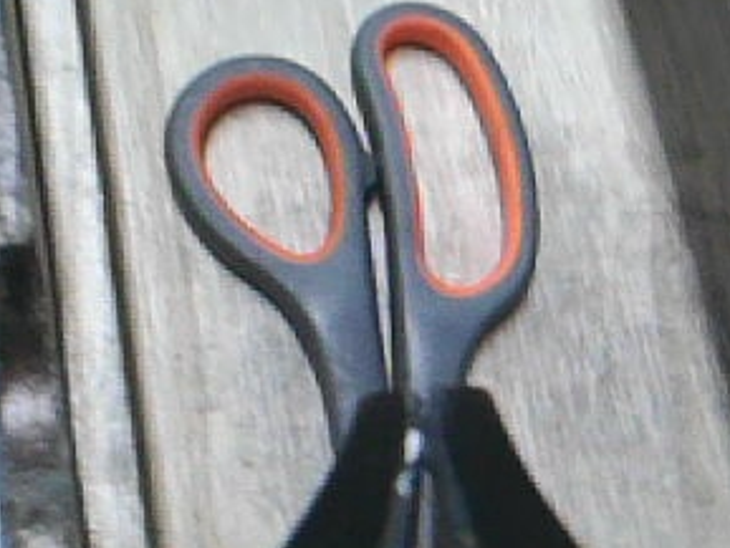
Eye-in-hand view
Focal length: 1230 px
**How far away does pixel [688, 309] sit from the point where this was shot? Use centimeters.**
~27.0 cm

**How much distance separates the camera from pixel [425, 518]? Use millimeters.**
~94 mm

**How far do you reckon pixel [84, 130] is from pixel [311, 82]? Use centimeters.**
~5.5 cm

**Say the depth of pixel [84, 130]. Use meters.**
~0.223 m

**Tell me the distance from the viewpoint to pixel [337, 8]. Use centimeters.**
~27.4 cm

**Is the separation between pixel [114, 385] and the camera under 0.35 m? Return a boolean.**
true

